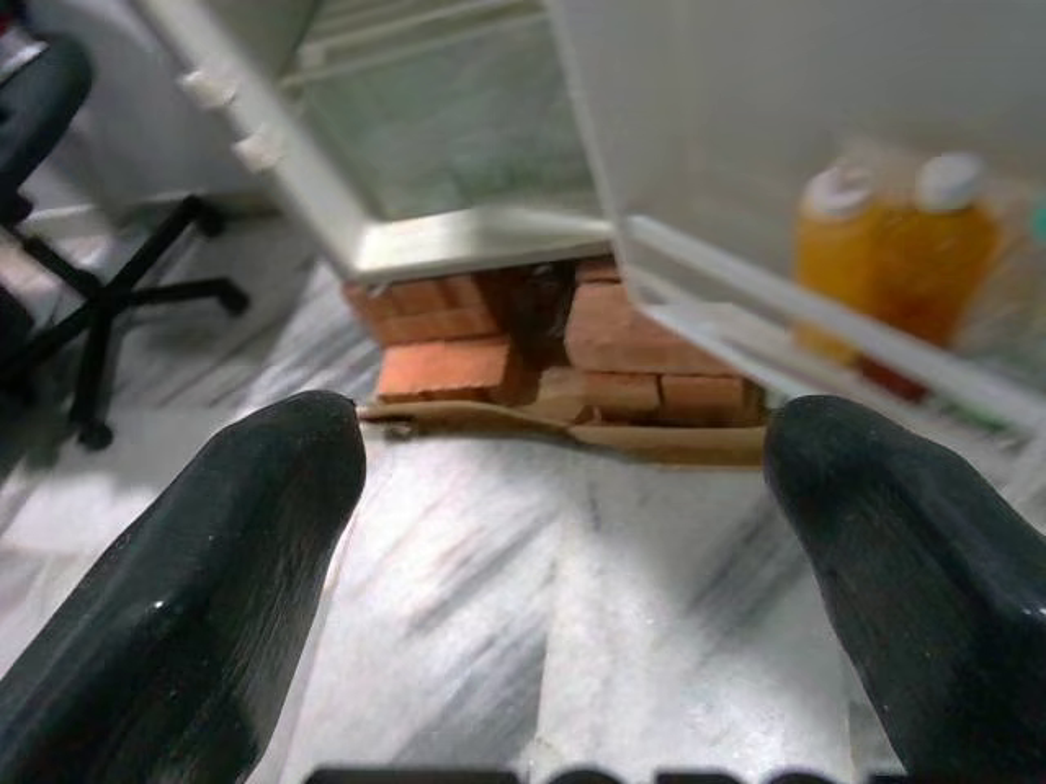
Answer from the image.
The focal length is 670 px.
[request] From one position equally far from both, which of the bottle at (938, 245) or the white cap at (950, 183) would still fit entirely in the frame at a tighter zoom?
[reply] the white cap
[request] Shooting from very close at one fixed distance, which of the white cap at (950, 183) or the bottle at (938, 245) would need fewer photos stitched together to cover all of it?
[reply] the white cap
